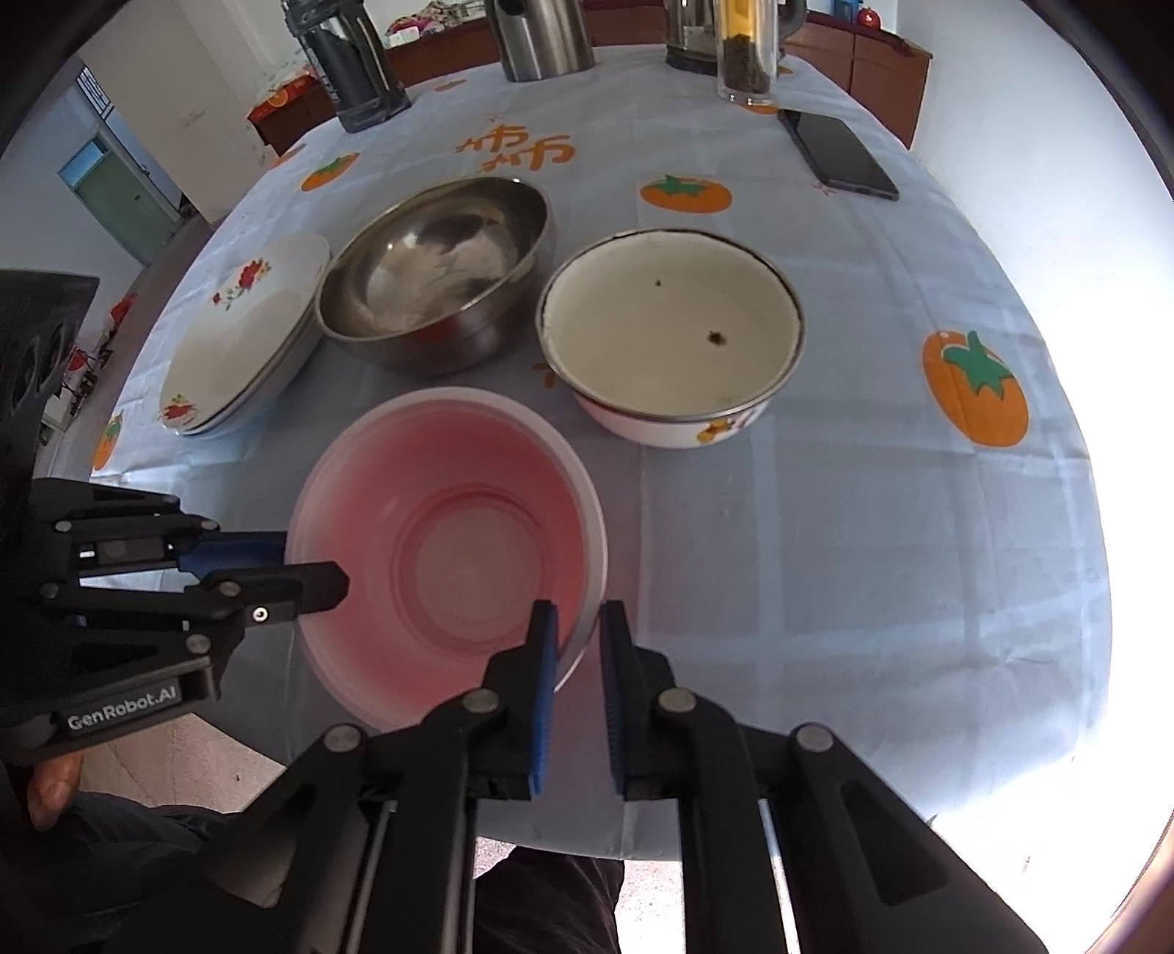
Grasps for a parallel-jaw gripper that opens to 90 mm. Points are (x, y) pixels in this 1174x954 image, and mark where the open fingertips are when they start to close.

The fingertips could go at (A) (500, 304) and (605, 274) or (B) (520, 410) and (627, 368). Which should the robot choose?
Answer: B

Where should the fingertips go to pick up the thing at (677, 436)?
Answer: [[510, 377], [632, 346]]

